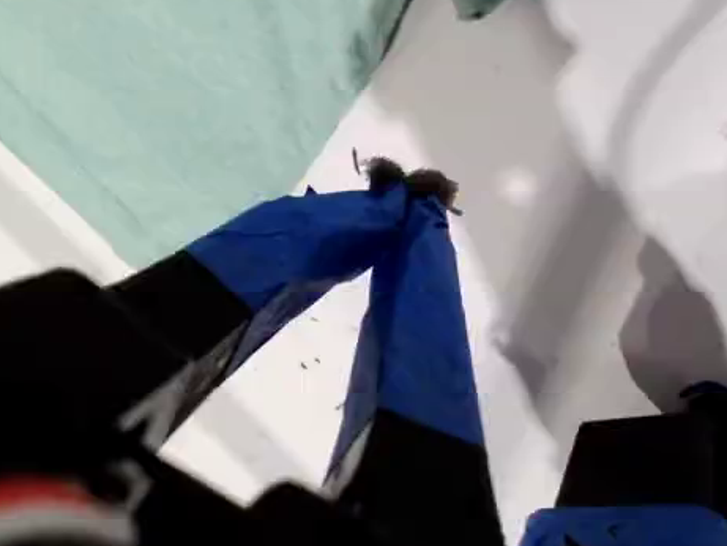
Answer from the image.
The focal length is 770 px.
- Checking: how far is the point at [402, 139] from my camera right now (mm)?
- Approximately 291mm.
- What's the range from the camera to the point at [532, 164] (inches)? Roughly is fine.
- Approximately 11in.
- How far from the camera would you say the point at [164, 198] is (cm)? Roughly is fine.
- Approximately 34cm.
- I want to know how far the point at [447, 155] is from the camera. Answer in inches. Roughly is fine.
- Approximately 11in.
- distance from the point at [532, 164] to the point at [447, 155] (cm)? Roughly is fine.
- Approximately 3cm.
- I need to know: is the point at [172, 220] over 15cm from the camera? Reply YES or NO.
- YES.
